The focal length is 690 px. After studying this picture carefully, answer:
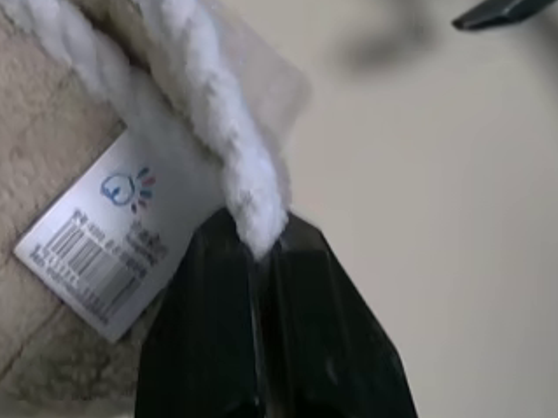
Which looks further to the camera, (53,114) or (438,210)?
(438,210)

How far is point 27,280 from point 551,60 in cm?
40.5

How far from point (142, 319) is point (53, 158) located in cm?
3.4

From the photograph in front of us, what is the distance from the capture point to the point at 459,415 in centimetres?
29.9

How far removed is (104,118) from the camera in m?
0.127

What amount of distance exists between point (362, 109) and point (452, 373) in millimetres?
126

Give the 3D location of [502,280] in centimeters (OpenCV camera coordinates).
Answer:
(10.4, 3.3, 34.4)

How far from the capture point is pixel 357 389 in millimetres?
81

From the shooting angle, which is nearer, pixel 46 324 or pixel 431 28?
pixel 46 324

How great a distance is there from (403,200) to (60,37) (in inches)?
9.02

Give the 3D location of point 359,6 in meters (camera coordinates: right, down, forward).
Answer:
(0.043, -0.109, 0.372)

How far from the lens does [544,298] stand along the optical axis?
1.168 ft

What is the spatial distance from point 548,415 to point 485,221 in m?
0.090

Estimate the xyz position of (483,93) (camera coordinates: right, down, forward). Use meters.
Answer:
(0.113, -0.065, 0.397)

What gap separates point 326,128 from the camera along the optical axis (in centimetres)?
32.3

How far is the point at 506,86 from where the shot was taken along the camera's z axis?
41.1cm

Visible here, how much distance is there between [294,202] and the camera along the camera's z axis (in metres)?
0.296

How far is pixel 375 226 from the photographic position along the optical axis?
31.5cm

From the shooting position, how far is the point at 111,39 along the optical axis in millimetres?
132

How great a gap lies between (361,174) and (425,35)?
4.51 inches

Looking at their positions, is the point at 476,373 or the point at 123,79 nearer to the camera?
the point at 123,79

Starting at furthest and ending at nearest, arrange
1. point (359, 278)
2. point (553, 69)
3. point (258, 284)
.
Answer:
point (553, 69) → point (359, 278) → point (258, 284)

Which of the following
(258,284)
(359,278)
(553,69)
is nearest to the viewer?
(258,284)
